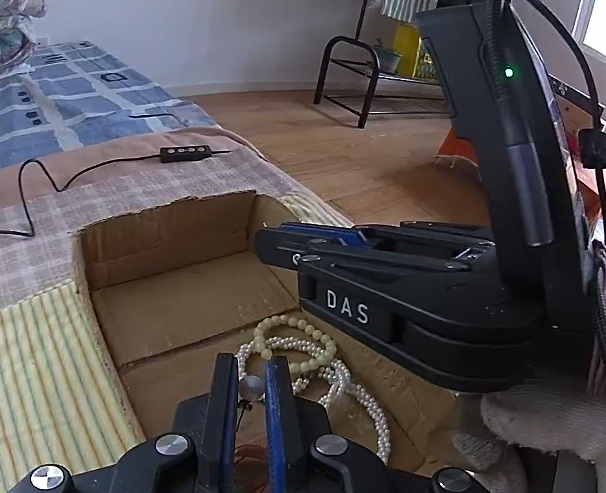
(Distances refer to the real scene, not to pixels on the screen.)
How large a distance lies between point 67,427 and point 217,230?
19.9cm

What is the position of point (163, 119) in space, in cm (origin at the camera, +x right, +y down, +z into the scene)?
(-23.7, -22.4, 64.0)

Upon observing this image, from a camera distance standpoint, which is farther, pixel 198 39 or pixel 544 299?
pixel 198 39

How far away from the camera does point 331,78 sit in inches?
82.04

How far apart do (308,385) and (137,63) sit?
161.1cm

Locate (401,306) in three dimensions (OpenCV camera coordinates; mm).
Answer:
(25, 15, 98)

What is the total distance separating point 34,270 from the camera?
29.4cm

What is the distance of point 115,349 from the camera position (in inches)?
9.84

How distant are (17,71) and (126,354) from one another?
3.253ft

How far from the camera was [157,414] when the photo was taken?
22.3 centimetres

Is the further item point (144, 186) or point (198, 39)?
point (198, 39)

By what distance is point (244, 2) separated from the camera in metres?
1.581

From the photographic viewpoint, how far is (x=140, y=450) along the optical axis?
70 millimetres

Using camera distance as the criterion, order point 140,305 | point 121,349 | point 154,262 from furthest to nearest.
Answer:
point 154,262 → point 140,305 → point 121,349

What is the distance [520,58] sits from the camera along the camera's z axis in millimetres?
79

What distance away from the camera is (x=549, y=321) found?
8.4 cm

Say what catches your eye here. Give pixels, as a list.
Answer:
- pearl necklaces (314, 349)
- grey pearl (250, 388)

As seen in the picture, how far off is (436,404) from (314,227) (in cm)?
13.9
